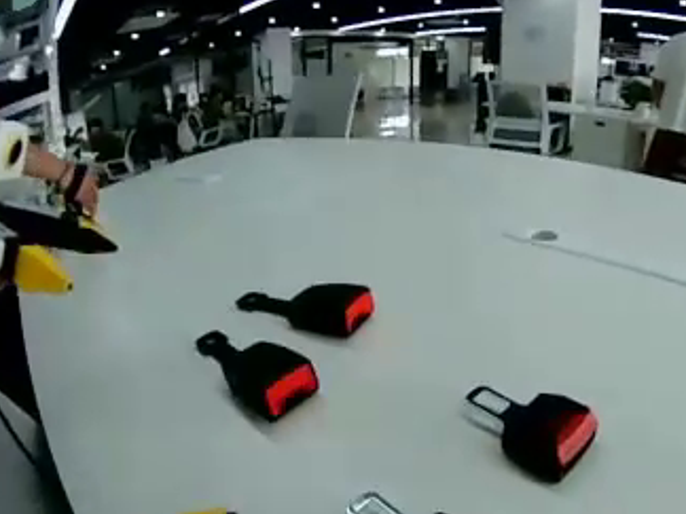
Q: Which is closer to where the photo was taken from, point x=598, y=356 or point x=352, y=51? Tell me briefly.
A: That's point x=598, y=356.
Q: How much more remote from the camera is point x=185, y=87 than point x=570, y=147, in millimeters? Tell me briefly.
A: Estimated 3332 mm.
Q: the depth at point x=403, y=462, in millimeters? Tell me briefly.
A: 257 mm or so.
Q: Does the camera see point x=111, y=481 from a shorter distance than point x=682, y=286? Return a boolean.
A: True
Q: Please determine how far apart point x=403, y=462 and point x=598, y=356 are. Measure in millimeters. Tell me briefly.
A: My estimate is 191 mm.
